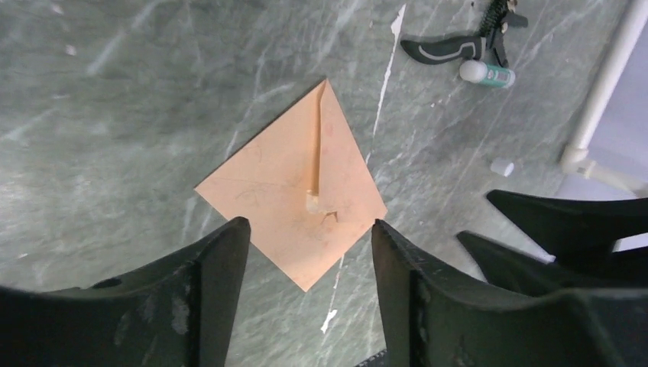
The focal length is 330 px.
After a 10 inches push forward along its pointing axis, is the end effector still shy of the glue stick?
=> no
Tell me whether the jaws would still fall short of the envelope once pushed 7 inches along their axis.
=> no
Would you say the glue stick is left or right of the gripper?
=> right
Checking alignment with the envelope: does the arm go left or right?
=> left
